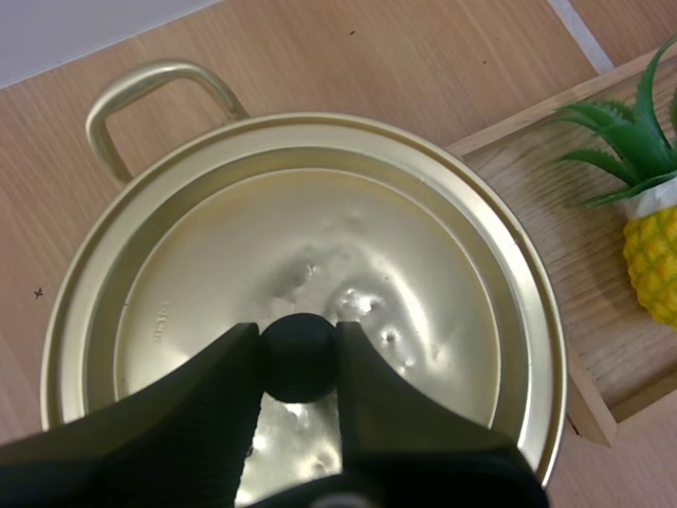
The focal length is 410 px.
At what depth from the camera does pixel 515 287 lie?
14.4cm

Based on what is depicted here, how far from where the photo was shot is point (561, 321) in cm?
14.0

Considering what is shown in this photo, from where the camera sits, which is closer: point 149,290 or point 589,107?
point 149,290

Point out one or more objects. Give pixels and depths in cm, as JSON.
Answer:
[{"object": "black knob", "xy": [298, 359], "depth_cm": 12.2}]

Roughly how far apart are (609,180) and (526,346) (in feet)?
0.46

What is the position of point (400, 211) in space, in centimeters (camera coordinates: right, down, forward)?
(2.0, -1.5, 15.0)

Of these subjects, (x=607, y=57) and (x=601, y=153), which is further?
(x=607, y=57)

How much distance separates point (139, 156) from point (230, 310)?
13.5cm

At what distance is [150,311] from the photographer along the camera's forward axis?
144 millimetres

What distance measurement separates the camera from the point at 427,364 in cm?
14.1

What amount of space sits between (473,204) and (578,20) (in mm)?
195

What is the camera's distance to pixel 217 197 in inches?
5.88

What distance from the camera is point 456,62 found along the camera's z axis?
0.810 ft

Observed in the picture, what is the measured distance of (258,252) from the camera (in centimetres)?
14.6

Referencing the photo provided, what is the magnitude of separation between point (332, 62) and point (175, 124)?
0.10 meters

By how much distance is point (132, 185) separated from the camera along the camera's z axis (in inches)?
5.59

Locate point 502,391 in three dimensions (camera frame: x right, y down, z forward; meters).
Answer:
(0.054, 0.048, 0.141)

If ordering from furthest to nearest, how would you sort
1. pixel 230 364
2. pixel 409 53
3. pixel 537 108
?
1. pixel 409 53
2. pixel 537 108
3. pixel 230 364
